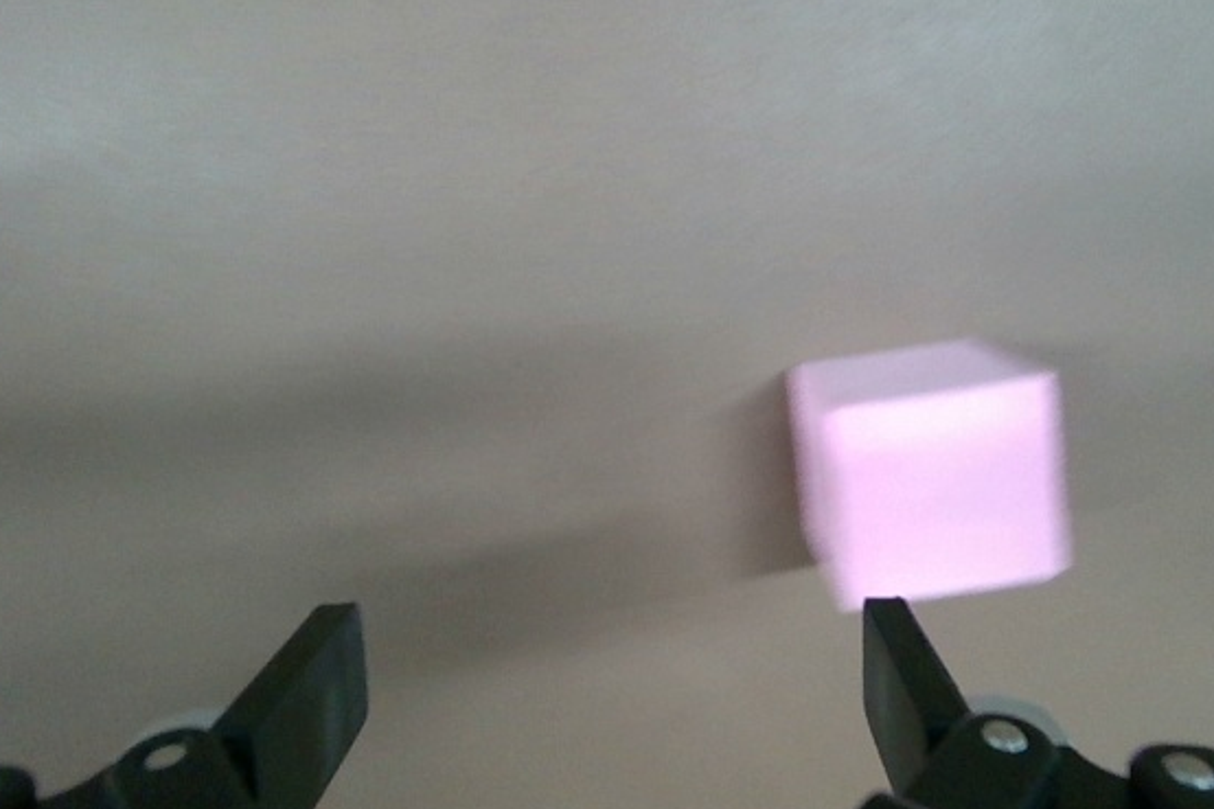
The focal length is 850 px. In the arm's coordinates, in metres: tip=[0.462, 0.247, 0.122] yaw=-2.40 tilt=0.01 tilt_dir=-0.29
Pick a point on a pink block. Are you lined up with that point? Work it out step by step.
Pink block: at (928, 446)
Where the gripper would land: (640, 437)
Error right in the picture ≈ 0.079 m
Error up in the picture ≈ 0.013 m
Picture right, in the arm's axes = (cos(yaw), sin(yaw)) = (cos(-2.40), sin(-2.40)) = (-0.737, -0.675)
Picture up, in the arm's axes = (-sin(yaw), cos(yaw)) = (0.675, -0.737)
Move = error right * picture right + error up * picture up = 0.079 * (-0.737, -0.675) + 0.013 * (0.675, -0.737) = (-0.049, -0.063) m
Goal = tip + move = (0.462, 0.247) + (-0.049, -0.063) = (0.413, 0.184) m
Distance to move = sqrt((-0.049)^2 + (-0.063)^2) = 0.080 m
Lined up (within 0.02 m)? 0.080 >= 0.02, so no
